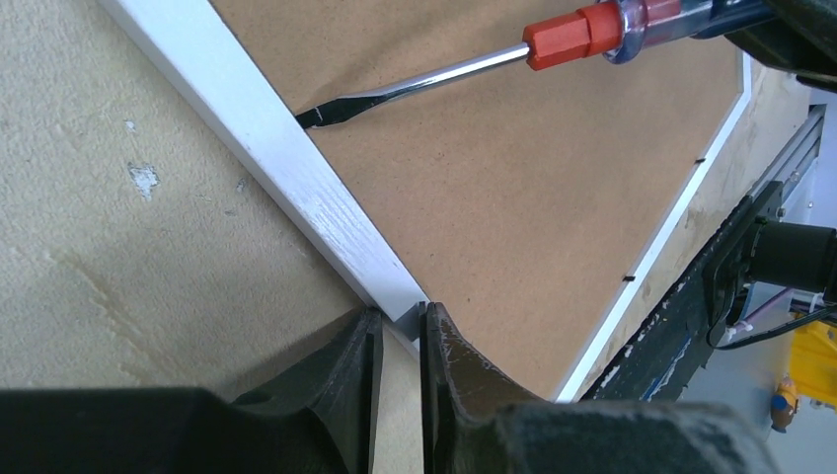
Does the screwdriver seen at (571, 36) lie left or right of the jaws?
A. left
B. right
B. right
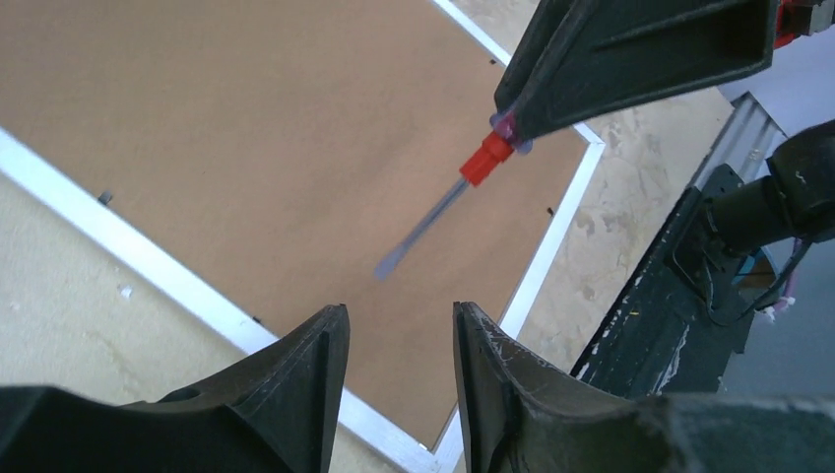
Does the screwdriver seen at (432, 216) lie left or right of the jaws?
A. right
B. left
A. right
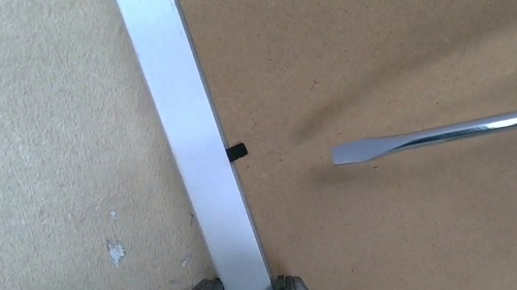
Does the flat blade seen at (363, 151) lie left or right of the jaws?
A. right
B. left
A. right
